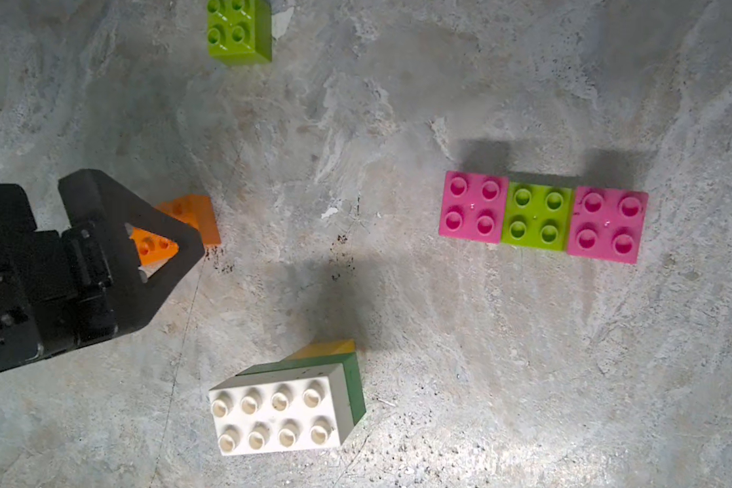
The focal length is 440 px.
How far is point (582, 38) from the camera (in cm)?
23.5
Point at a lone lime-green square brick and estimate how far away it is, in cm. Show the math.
Pixel: (239, 28)
Opposite edges: (206, 30), (272, 27)
Size in pixels = √((272 - 206)² + (30 - 27)²) = 66 px
Physical size ≈ 3.7 cm
Depth = focal length × physical size / size in pixels = 440 × 3.7 / 66 = 24.7 cm
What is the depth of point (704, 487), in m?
0.238
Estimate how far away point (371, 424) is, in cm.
27.9
